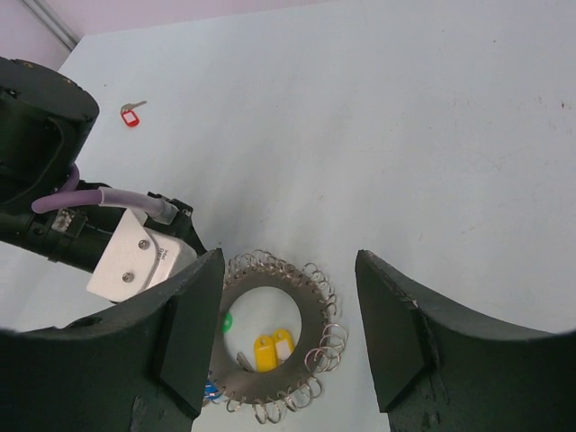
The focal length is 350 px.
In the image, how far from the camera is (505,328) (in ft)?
0.233

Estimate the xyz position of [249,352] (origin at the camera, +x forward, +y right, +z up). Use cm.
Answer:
(34.9, -4.2, -13.4)

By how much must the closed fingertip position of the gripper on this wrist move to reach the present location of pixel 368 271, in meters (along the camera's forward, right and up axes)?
(-0.024, 0.028, -0.002)

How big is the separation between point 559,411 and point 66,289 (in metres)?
0.543

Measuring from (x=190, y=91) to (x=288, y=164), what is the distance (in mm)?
256

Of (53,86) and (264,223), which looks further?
(264,223)

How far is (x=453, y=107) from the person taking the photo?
0.405 m

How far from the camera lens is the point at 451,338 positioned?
0.202ft

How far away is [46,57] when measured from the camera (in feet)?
2.593

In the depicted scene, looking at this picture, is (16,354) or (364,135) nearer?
(16,354)

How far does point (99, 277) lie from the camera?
201mm

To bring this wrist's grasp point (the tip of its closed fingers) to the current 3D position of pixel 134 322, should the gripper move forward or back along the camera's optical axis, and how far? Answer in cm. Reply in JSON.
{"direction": "back", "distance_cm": 7.5}

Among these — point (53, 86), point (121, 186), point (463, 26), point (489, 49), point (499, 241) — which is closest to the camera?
point (53, 86)

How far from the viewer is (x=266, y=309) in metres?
0.363

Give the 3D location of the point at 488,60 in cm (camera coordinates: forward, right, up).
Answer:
(41.9, 23.6, 18.9)

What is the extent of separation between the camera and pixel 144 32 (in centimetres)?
72.1

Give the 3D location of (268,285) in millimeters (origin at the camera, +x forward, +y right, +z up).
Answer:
(374, -25, -72)

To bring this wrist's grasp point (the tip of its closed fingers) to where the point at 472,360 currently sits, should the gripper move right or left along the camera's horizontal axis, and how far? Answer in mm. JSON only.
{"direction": "right", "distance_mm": 29}

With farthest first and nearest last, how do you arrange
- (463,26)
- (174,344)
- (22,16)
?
(22,16), (463,26), (174,344)

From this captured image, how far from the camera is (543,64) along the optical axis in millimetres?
393

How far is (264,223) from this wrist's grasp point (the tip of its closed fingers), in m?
0.266

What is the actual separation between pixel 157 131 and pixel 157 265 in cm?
41.6

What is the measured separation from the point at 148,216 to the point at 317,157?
0.862 feet

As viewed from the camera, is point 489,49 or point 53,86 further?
point 489,49

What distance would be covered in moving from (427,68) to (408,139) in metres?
0.113

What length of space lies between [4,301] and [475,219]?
615 millimetres

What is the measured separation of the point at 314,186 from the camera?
1.360 feet
